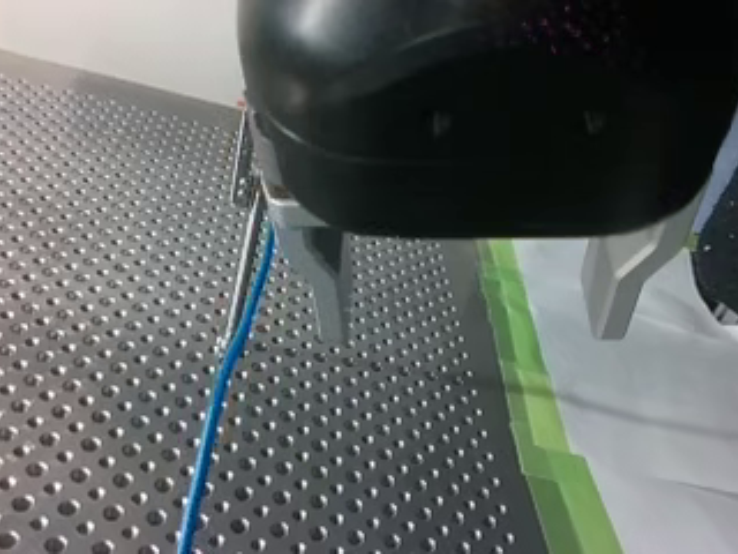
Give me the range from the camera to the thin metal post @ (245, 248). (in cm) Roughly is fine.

It's 42 centimetres away.

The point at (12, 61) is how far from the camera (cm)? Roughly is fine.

Somewhere near 73 centimetres.

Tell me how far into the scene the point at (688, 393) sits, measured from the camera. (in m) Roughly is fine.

I'd estimate 0.59 metres.

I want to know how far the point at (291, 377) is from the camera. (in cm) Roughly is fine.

Roughly 46 centimetres from the viewpoint.

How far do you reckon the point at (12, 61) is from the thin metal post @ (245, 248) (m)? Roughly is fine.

roughly 0.46 metres

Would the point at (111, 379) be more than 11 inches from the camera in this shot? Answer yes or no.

yes

